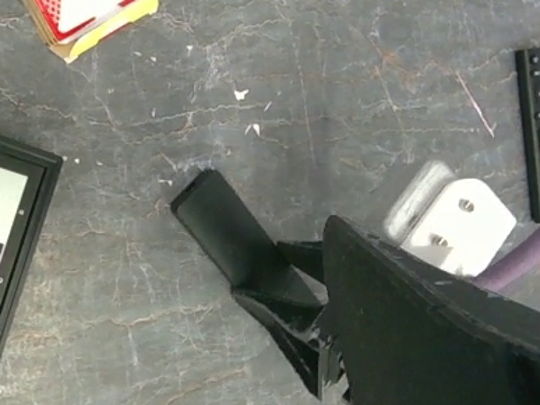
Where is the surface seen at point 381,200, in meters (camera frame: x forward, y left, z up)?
(0.252, -0.043, 0.001)

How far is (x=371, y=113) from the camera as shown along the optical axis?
1.502ft

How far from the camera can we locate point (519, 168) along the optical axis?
56.5 centimetres

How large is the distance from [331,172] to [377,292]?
1.054ft

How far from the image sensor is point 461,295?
10.5cm

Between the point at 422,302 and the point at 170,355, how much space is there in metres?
0.292

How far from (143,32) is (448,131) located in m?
0.272

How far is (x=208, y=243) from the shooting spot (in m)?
0.370

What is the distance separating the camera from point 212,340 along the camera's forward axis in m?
0.388

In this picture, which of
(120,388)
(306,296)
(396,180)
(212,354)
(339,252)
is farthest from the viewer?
(306,296)

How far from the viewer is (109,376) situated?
1.139ft

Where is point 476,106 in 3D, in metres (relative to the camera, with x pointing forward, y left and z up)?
(0.527, -0.165, 0.079)

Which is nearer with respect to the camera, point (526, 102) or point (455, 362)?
point (455, 362)

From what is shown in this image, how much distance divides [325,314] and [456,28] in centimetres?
31.5

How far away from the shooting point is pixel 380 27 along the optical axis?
1.502 feet

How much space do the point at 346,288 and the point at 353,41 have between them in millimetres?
337

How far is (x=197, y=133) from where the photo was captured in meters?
0.371

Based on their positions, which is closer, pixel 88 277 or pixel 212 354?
pixel 88 277

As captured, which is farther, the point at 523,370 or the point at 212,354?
the point at 212,354

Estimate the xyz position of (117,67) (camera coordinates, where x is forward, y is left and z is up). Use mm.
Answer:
(336, 88, 78)

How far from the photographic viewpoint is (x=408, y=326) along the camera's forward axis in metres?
0.107

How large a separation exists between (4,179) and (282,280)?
7.50 inches

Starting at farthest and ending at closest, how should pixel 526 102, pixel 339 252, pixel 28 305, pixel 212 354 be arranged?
pixel 526 102
pixel 212 354
pixel 28 305
pixel 339 252
